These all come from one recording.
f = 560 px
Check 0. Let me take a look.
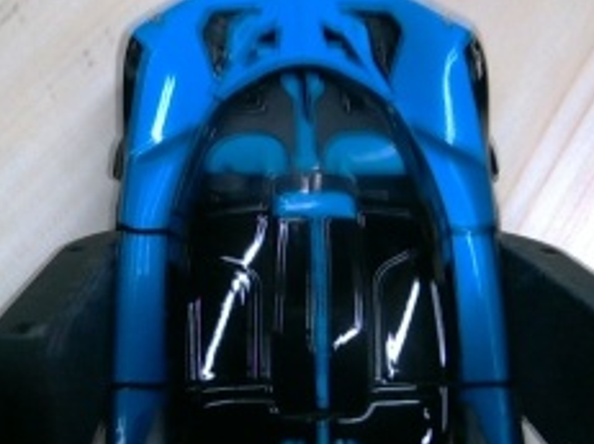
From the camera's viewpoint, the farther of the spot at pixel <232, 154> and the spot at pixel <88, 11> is the spot at pixel <88, 11>.
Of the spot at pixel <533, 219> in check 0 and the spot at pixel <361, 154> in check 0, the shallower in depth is the spot at pixel <361, 154> in check 0.
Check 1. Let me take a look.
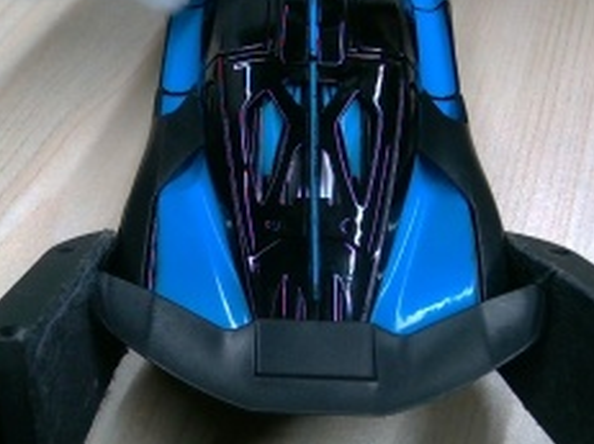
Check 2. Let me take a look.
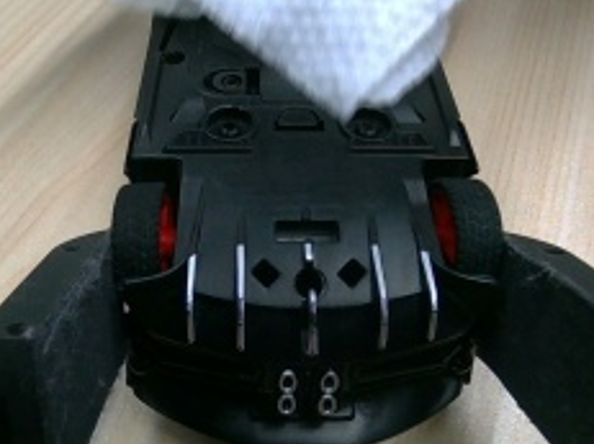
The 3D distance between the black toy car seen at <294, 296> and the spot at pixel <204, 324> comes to 0.5 in.
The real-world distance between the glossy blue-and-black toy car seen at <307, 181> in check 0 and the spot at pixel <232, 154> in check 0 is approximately 0.5 in.
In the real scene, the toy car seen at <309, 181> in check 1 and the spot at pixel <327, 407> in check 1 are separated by 1.2 in, point to point.
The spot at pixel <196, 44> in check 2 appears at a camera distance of 4.7 in.
